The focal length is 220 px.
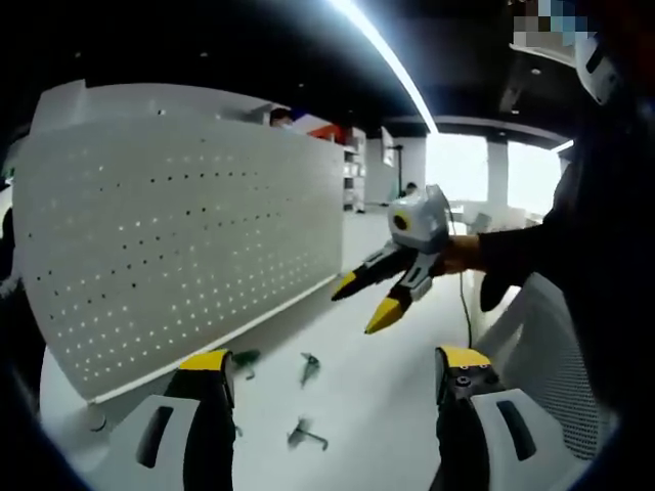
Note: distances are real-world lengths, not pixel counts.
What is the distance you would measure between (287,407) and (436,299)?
413mm

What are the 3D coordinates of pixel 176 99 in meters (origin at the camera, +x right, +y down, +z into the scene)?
(-1.846, -1.792, 1.599)

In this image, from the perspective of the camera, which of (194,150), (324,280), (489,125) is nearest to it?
(194,150)

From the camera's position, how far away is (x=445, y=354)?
95mm

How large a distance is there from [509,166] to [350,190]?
387.8 cm

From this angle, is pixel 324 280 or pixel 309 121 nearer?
pixel 324 280

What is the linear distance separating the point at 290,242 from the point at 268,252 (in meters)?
0.060

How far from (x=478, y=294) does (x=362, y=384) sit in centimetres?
42.3

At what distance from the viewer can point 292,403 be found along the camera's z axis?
22.7 centimetres

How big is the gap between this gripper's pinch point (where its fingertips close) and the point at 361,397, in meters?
0.188

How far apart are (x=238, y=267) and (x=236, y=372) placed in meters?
0.175

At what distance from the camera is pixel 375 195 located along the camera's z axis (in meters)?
5.064

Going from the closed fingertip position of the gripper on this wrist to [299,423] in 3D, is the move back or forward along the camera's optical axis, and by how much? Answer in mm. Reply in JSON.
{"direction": "forward", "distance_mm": 71}

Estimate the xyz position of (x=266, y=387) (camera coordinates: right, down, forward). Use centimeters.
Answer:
(-9.1, 18.9, 24.9)

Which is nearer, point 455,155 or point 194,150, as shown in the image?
point 194,150

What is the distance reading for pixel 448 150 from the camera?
4250 mm

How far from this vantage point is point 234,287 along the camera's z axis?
0.345m

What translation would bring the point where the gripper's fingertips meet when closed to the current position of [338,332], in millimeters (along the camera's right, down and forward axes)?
(14, 100, 254)

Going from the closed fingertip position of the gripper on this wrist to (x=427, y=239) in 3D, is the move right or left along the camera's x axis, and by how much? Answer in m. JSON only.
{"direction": "right", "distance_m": 0.119}

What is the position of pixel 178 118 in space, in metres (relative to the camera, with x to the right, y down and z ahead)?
(-0.210, -0.181, 0.200)

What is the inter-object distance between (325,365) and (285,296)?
200 millimetres

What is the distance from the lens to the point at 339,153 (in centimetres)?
54.0

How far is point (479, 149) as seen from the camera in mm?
3854

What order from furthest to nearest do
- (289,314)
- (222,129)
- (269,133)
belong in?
(289,314) → (269,133) → (222,129)

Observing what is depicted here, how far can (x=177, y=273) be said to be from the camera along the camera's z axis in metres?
0.252

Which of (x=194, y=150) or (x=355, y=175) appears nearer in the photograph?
(x=194, y=150)

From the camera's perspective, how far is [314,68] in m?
2.136
